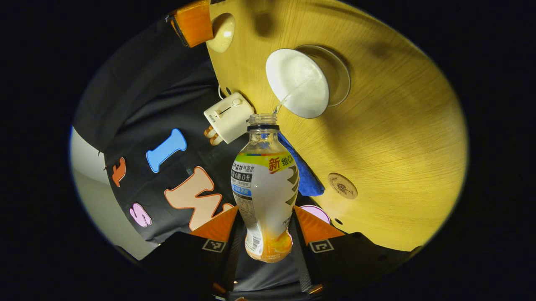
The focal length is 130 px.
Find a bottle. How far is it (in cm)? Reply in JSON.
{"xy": [265, 174], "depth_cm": 9.0}
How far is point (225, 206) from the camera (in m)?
0.528
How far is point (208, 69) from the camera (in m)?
0.558
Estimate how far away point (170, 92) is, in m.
0.500
